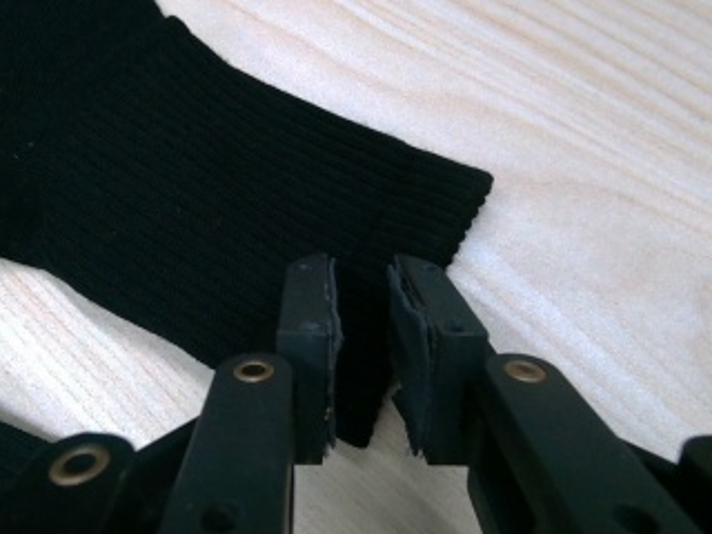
Query: Compare the depth of the sock at x=181, y=210 and the point at x=577, y=176; which is closer to the camera?
Result: The sock at x=181, y=210.
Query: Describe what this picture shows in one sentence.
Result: A two-jawed gripper is positioned over the cuff of a black ribbed sock lying on a pale wood-grain surface.
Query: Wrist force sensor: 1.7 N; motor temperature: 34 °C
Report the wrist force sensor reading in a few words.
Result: 1.7 N
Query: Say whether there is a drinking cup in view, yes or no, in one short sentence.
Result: No, there is no drinking cup in view.
Query: I want to know how far the point at x=192, y=163 is from the camera.
Result: 116 millimeters.
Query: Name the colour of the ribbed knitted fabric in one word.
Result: Black
Query: the point at x=615, y=221 further than 90 millimeters from cam
Result: Yes.
Query: Please determine how far apart the sock at x=181, y=210 and the point at x=192, y=163 are.
Result: 14 millimeters.
